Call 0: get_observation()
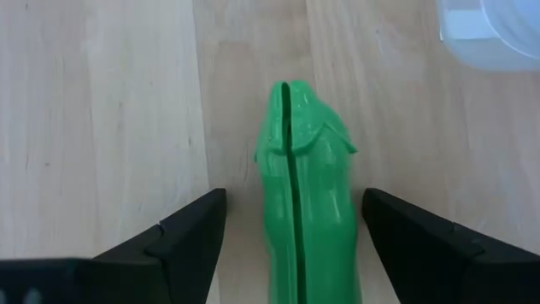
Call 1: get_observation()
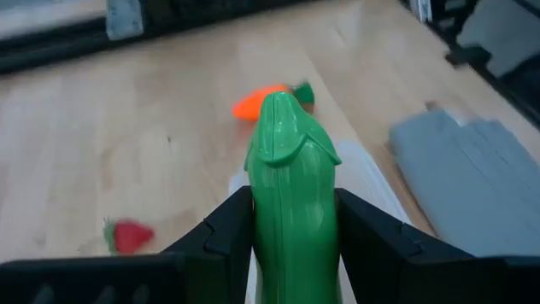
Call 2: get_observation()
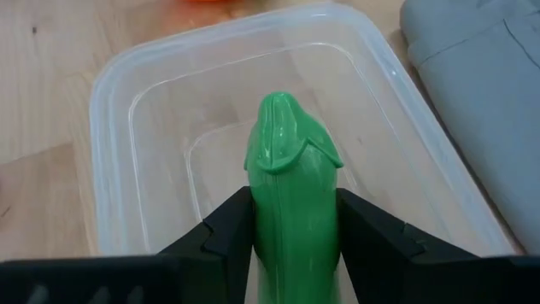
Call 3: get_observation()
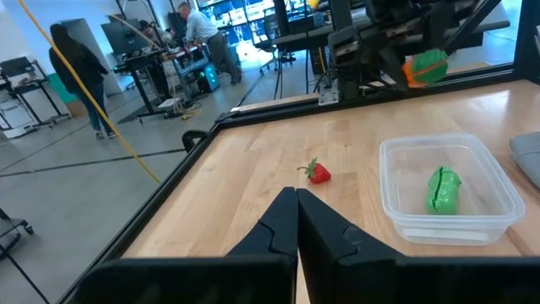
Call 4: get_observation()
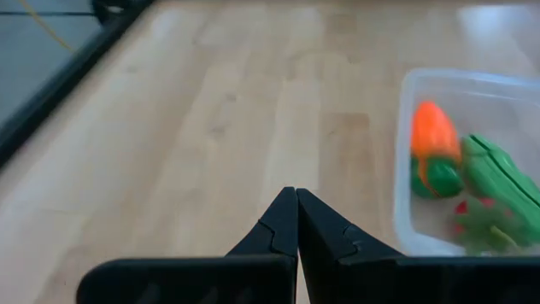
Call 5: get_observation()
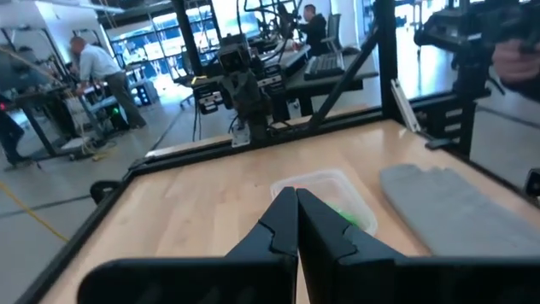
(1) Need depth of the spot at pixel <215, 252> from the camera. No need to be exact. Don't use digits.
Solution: forty-two centimetres
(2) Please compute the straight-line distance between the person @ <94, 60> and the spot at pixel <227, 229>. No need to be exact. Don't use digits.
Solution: four hundred seventeen centimetres
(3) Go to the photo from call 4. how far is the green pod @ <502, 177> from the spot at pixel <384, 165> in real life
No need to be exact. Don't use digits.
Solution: eight centimetres
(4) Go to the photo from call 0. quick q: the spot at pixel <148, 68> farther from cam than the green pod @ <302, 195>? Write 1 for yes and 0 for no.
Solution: 1
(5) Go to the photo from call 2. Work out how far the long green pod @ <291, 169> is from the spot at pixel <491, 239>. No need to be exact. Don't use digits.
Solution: twelve centimetres
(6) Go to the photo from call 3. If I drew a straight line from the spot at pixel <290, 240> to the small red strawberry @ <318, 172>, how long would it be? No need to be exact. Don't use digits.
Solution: thirty-eight centimetres
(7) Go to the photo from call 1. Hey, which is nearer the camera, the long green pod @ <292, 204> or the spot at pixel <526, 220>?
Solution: the long green pod @ <292, 204>
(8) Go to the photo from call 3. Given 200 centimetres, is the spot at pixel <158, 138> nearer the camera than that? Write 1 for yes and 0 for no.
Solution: 0
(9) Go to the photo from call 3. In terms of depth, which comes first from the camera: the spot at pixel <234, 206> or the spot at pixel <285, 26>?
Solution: the spot at pixel <234, 206>
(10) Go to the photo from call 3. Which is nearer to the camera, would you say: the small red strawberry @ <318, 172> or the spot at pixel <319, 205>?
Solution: the spot at pixel <319, 205>
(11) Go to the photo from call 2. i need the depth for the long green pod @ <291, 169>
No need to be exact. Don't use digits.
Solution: nine centimetres
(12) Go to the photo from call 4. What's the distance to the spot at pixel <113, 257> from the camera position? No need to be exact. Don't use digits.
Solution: twenty centimetres
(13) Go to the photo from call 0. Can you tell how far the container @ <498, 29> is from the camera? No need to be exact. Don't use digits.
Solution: ten centimetres
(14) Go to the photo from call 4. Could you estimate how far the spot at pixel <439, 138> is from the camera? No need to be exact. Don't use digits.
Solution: twenty centimetres
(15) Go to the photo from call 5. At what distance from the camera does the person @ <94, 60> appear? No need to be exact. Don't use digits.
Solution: three hundred seventy centimetres
